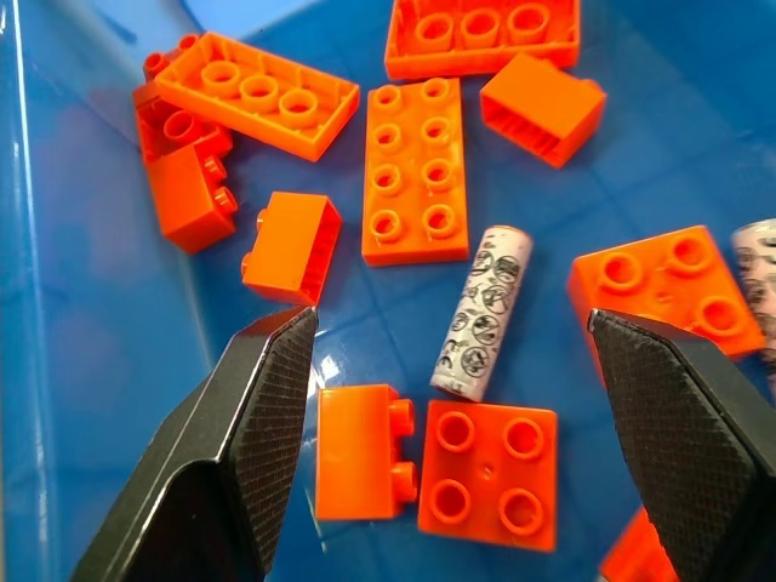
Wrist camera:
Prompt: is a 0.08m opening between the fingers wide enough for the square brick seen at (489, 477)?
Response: yes

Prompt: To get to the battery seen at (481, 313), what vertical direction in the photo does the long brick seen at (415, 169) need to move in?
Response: down

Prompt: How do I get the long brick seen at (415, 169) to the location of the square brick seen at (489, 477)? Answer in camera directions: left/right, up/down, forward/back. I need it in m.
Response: right 0.015m, down 0.084m, back 0.040m

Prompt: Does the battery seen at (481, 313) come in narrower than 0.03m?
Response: yes

